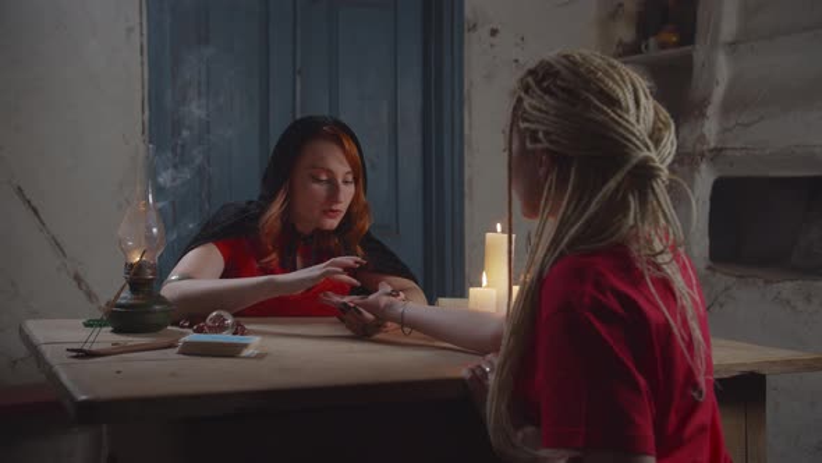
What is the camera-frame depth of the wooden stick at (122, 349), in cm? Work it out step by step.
Edges: (71, 354), (178, 344)
Actual size parallel to the image plane ≈ 21.3 cm
Size in the image = √((178 − 71)² + (354 − 344)²) = 107 px
Focal length ≈ 870 px
Depth = focal length × actual size ÷ size in the image = 870 × 21.3 ÷ 107 = 173.2 cm
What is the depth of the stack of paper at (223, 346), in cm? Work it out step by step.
Edges: (177, 344), (257, 347)
Actual size parallel to the image plane ≈ 15.4 cm
Size in the image = √((257 − 177)² + (347 − 344)²) = 80 px
Depth = focal length × actual size ÷ size in the image = 870 × 15.4 ÷ 80 = 167.5 cm
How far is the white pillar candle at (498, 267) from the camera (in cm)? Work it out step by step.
Edges: (499, 230), (499, 312)
Actual size parallel to the image plane ≈ 19.1 cm
Size in the image = 312 − 230 = 82 px
Depth = focal length × actual size ÷ size in the image = 870 × 19.1 ÷ 82 = 202.6 cm
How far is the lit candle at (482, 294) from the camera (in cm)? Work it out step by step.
Edges: (483, 271), (483, 311)
Actual size parallel to the image plane ≈ 9.2 cm
Size in the image = 311 − 271 = 40 px
Depth = focal length × actual size ÷ size in the image = 870 × 9.2 ÷ 40 = 200.1 cm
